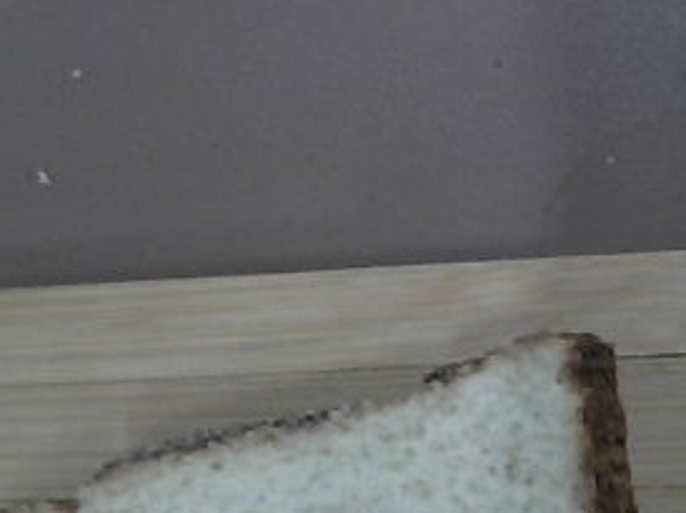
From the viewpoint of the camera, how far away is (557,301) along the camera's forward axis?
0.21 m

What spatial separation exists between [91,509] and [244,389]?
0.04 meters

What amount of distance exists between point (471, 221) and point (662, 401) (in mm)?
59

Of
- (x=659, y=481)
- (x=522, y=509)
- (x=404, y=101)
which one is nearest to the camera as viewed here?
(x=522, y=509)

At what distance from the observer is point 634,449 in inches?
7.84

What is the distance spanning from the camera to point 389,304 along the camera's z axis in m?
0.22

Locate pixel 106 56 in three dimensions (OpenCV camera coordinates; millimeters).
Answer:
(-53, -45, 276)

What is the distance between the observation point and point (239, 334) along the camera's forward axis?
0.23 m

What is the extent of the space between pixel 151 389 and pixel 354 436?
0.07 m

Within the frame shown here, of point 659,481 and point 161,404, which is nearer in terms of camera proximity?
point 659,481

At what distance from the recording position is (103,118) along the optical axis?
0.27 m

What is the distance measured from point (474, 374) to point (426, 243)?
73mm

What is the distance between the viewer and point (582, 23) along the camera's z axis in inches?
9.38

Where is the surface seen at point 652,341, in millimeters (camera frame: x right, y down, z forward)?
(55, 15, 202)

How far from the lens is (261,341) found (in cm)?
22.8

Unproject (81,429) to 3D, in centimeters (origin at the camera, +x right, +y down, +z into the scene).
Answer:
(-5.1, 3.4, 23.8)

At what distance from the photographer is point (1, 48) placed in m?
0.29

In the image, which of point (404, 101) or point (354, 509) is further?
point (404, 101)

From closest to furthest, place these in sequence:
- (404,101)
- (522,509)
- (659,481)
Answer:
(522,509), (659,481), (404,101)

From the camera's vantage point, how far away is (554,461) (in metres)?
0.16

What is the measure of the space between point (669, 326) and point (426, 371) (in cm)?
4.6

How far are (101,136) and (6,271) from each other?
37mm

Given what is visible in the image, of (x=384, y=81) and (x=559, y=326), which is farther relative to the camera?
(x=384, y=81)
